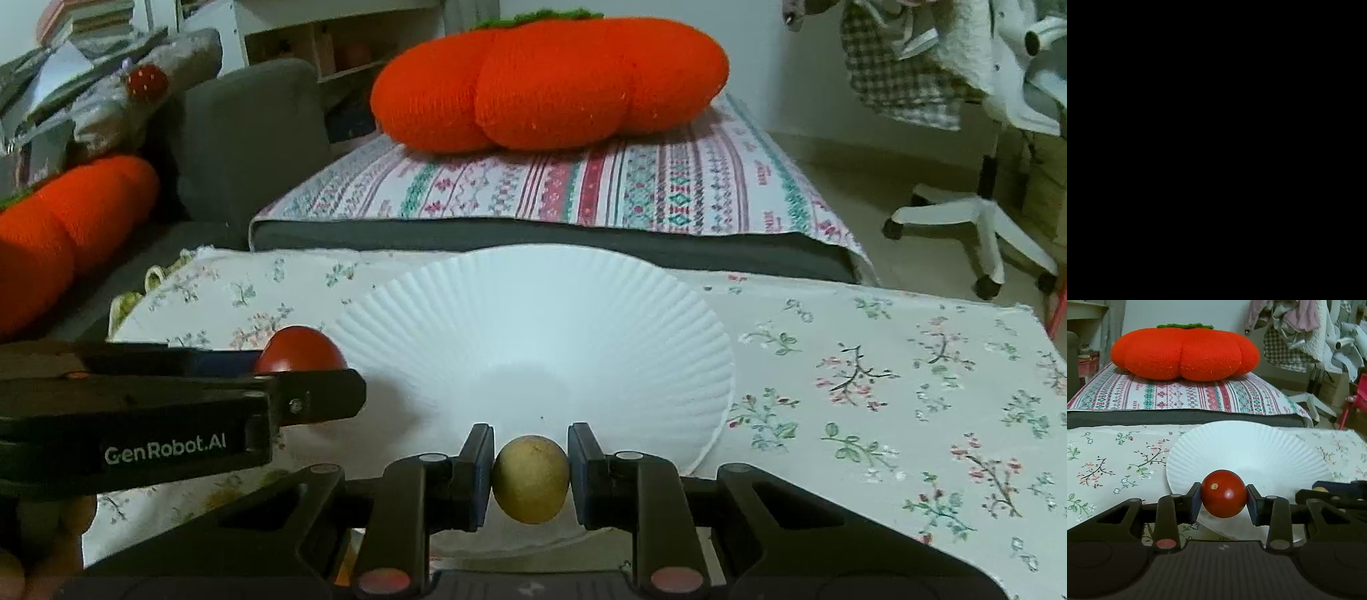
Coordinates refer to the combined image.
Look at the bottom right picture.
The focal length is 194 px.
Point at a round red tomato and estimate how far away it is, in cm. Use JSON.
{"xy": [1223, 493], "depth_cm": 13.1}
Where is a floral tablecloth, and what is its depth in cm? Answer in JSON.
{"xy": [1086, 463], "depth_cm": 22.4}
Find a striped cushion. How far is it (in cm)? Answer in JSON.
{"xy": [1177, 393], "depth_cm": 35.7}
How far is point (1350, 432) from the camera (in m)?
0.491
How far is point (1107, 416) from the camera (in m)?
0.298
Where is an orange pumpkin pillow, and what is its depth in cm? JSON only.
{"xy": [1185, 353], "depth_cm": 32.4}
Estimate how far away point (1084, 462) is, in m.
0.222
